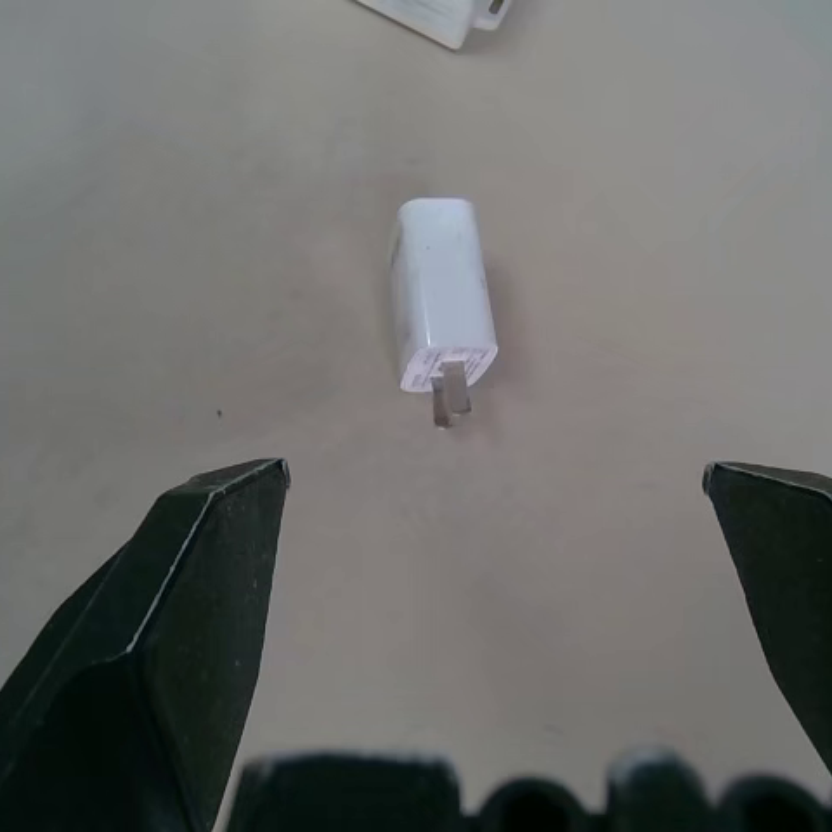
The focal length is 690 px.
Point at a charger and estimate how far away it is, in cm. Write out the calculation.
Location: (442, 312)
Opposite edges: (430, 198), (453, 414)
Size in pixels = sqrt((453 - 430)**2 + (414 - 198)**2) = 217 px
Real size ~ 6.5 cm
Depth = focal length * real size / size in pixels = 690 * 6.5 / 217 = 20.7 cm
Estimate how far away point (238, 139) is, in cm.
23.1
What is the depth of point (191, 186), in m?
0.222
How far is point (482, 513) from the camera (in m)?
0.213
